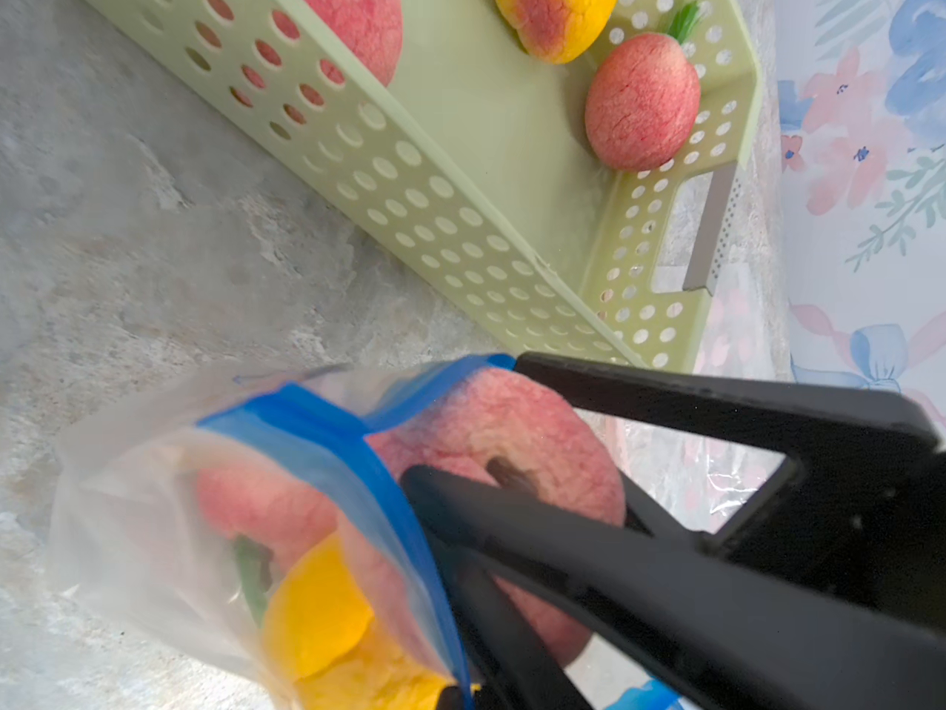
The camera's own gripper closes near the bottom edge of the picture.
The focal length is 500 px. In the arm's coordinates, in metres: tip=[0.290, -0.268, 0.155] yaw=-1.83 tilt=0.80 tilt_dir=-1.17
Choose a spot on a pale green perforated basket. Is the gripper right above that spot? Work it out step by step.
Pale green perforated basket: at (464, 194)
Going straight down, the gripper lands at: (472, 704)
Offset right in the image ≈ 0.045 m
Offset up in the image ≈ 0.120 m
Image right, in the arm's axes = (cos(yaw), sin(yaw)) = (cos(-1.83), sin(-1.83)) = (-0.256, -0.967)
Image up, in the arm's axes = (-sin(yaw), cos(yaw)) = (0.967, -0.256)
Move = offset right × image right + offset up × image up = 0.045 × (-0.256, -0.967) + 0.120 × (0.967, -0.256) = (0.105, -0.074) m
Target = tip + move = (0.290, -0.268) + (0.105, -0.074) = (0.395, -0.342) m
Length of the move = √(0.105² + (-0.074)²) = 0.128 m
Lined up (within 0.02 m)? 0.128 ≥ 0.02, so no
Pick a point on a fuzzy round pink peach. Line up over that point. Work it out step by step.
Fuzzy round pink peach: at (504, 435)
Going straight down, the gripper lands at: (472, 704)
Offset right in the image ≈ 0.008 m
Offset up in the image ≈ 0.048 m
Image right, in the arm's axes = (cos(yaw), sin(yaw)) = (cos(-1.83), sin(-1.83)) = (-0.256, -0.967)
Image up, in the arm's axes = (-sin(yaw), cos(yaw)) = (0.967, -0.256)
Move = offset right × image right + offset up × image up = 0.008 × (-0.256, -0.967) + 0.048 × (0.967, -0.256) = (0.044, -0.020) m
Target = tip + move = (0.290, -0.268) + (0.044, -0.020) = (0.334, -0.288) m
Length of the move = √(0.044² + (-0.020)²) = 0.048 m
Lined up before the move (within 0.02 m)? 0.048 ≥ 0.02, so no
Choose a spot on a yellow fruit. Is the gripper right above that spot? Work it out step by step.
Yellow fruit: at (558, 5)
Going straight down, the gripper lands at: (472, 704)
Offset right in the image ≈ 0.132 m
Offset up in the image ≈ 0.242 m
Image right, in the arm's axes = (cos(yaw), sin(yaw)) = (cos(-1.83), sin(-1.83)) = (-0.256, -0.967)
Image up, in the arm's axes = (-sin(yaw), cos(yaw)) = (0.967, -0.256)
Move = offset right × image right + offset up × image up = 0.132 × (-0.256, -0.967) + 0.242 × (0.967, -0.256) = (0.200, -0.190) m
Target = tip + move = (0.290, -0.268) + (0.200, -0.190) = (0.490, -0.458) m
Length of the move = √(0.200² + (-0.190)²) = 0.276 m
Lined up (within 0.02 m)? 0.276 ≥ 0.02, so no
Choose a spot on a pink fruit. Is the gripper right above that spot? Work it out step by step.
Pink fruit: at (641, 101)
Going straight down, the gripper lands at: (472, 704)
Offset right in the image ≈ 0.196 m
Offset up in the image ≈ 0.217 m
Image right, in the arm's axes = (cos(yaw), sin(yaw)) = (cos(-1.83), sin(-1.83)) = (-0.256, -0.967)
Image up, in the arm's axes = (-sin(yaw), cos(yaw)) = (0.967, -0.256)
Move = offset right × image right + offset up × image up = 0.196 × (-0.256, -0.967) + 0.217 × (0.967, -0.256) = (0.160, -0.245) m
Target = tip + move = (0.290, -0.268) + (0.160, -0.245) = (0.450, -0.513) m
Length of the move = √(0.160² + (-0.245)²) = 0.293 m
Lined up (within 0.02 m)? 0.293 ≥ 0.02, so no
